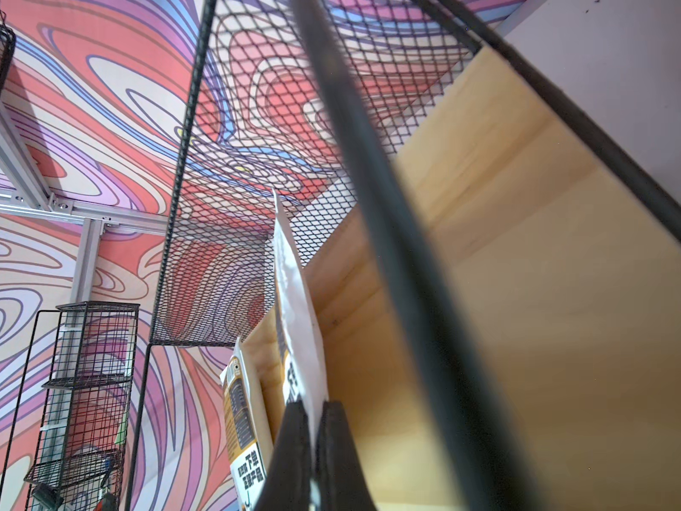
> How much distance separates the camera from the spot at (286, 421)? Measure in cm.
8.1cm
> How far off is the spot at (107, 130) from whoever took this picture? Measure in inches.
16.0in
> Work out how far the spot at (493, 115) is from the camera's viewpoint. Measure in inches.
3.7in
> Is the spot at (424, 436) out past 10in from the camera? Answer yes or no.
No
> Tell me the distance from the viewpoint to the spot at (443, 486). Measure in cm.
9.2cm
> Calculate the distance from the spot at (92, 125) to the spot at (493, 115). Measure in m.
0.529m
